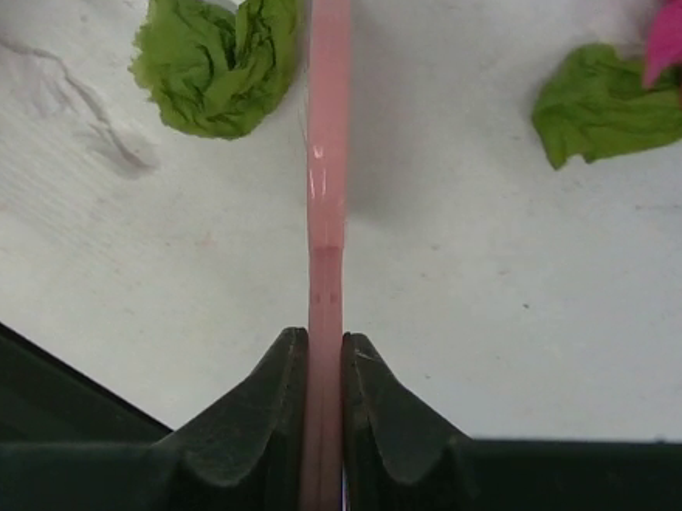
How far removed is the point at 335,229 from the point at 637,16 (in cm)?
16.9

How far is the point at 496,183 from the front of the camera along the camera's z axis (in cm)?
28.0

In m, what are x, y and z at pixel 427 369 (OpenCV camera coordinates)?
(0.049, 0.065, 0.346)

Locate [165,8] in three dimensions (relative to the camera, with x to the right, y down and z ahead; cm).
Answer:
(-6.7, -9.4, 23.1)

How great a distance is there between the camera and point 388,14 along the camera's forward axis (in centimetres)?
24.0

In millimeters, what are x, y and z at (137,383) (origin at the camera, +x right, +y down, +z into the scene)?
(-121, 76, 358)

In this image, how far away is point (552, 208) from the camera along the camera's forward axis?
287mm

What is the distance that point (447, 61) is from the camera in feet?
0.819

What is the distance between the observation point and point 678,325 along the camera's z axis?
324mm

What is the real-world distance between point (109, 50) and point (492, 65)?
0.157m

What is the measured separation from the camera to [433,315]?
1.064 feet

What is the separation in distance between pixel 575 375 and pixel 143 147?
0.262 meters

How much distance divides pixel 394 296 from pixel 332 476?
205 millimetres

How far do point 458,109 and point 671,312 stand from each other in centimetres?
16.6

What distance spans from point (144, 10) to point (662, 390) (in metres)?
0.337

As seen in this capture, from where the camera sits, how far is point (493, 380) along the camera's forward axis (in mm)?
350

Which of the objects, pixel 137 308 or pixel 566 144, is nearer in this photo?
pixel 566 144

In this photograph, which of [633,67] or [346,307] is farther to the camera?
[346,307]

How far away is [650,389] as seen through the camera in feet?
1.155

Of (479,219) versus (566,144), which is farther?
(479,219)

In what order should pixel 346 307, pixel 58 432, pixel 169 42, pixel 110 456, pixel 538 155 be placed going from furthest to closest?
1. pixel 58 432
2. pixel 346 307
3. pixel 538 155
4. pixel 169 42
5. pixel 110 456

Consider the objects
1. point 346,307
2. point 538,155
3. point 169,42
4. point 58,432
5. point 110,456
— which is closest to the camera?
point 110,456

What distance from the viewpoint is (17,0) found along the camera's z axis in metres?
0.239
